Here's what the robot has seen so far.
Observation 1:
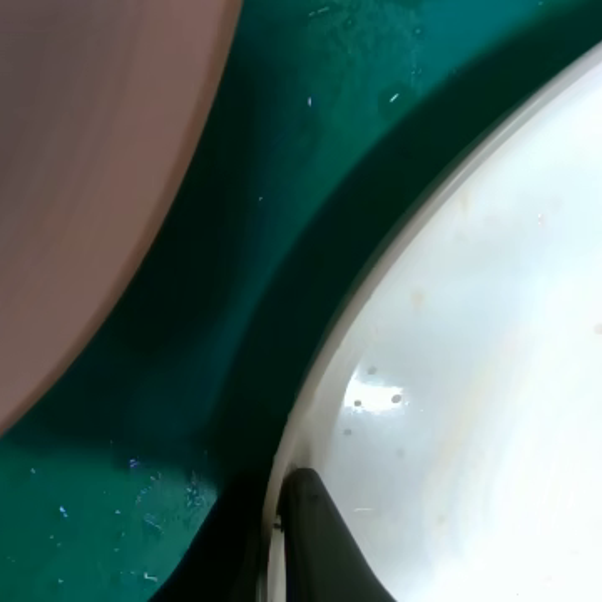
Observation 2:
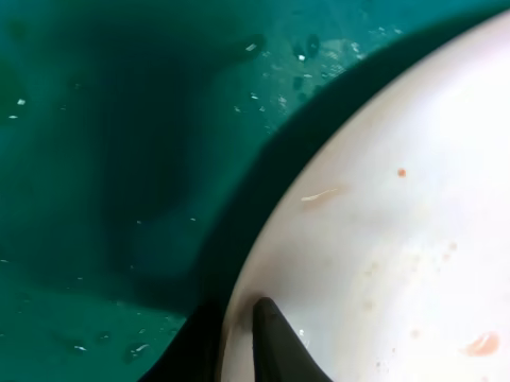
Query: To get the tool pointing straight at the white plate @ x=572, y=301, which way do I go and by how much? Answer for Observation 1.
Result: 5.3 cm to the right, 3.1 cm up
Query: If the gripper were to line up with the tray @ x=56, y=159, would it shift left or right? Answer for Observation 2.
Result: Left
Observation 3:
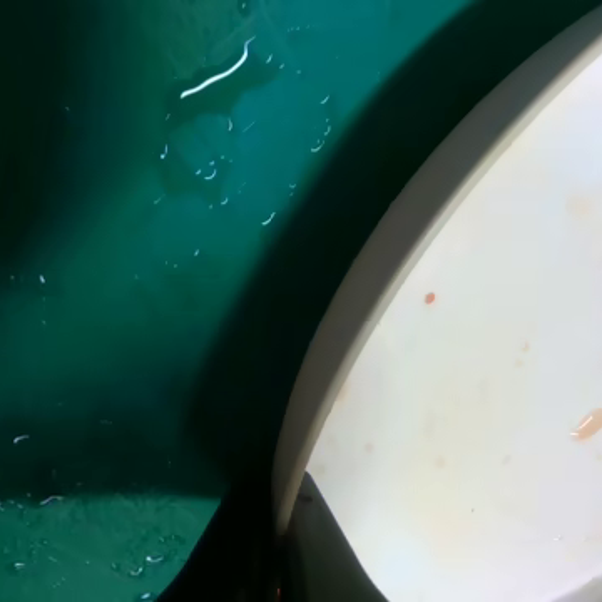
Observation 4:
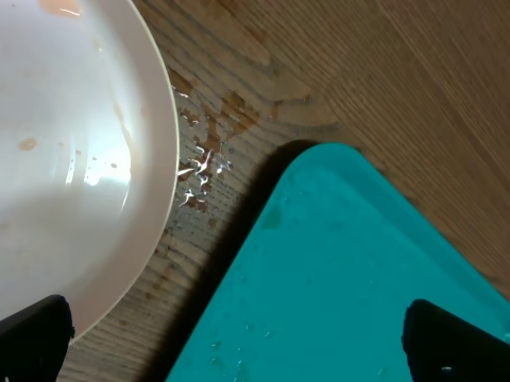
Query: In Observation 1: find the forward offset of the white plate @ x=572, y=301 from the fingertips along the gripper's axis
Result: 1.4 cm
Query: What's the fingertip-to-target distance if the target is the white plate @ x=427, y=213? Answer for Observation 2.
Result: 6.0 cm
